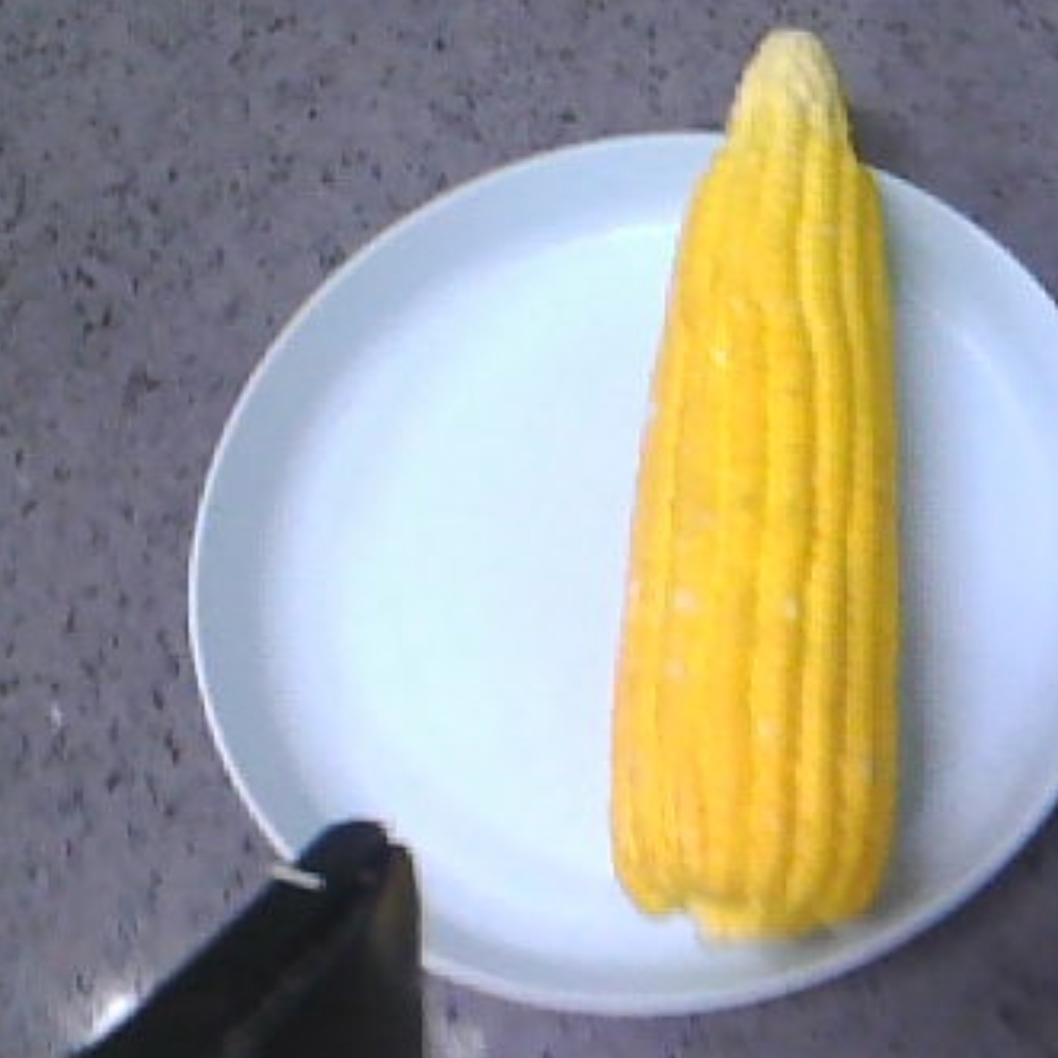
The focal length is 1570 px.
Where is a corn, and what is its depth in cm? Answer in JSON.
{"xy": [759, 628], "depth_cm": 27.0}
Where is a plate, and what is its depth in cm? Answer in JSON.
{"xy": [410, 522], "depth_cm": 33.1}
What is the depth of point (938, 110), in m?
0.36
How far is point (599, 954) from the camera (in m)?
0.29
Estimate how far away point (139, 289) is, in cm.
36.2
